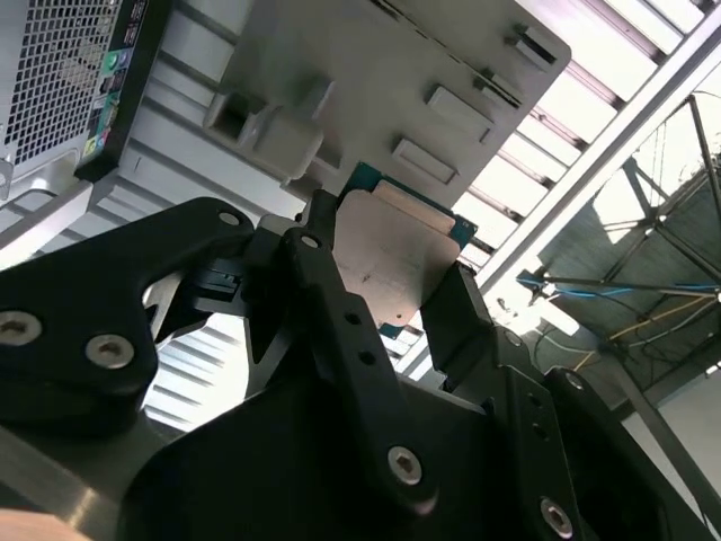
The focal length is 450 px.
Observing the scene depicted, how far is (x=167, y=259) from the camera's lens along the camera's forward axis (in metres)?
0.083

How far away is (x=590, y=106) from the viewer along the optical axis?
0.355m

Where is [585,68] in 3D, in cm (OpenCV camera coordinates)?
(17.5, -15.5, 34.1)

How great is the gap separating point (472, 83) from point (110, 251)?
0.325 m

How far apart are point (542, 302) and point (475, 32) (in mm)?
1195

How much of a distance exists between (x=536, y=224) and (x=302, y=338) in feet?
1.213

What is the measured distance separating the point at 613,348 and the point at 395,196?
1620 millimetres

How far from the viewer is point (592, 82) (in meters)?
0.347

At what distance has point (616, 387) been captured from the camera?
5.335 ft

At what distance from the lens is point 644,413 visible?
1261 mm

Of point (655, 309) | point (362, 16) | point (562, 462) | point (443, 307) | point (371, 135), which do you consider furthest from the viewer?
point (655, 309)

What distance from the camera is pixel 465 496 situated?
0.070 metres

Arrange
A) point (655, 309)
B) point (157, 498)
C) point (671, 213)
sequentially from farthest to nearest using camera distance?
point (655, 309) > point (671, 213) > point (157, 498)

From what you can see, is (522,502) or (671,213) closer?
(522,502)

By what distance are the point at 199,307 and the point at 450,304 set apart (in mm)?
76

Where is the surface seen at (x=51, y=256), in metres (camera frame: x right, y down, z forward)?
(-0.050, -0.002, 0.071)

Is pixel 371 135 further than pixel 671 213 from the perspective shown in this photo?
No

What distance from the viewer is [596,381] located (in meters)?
1.613

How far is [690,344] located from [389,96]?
5.485 feet

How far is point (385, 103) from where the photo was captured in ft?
1.152

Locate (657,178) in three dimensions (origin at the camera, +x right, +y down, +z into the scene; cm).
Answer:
(83.3, -25.0, 123.1)

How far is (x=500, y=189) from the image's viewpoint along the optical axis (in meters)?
0.393

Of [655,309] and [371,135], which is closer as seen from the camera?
[371,135]
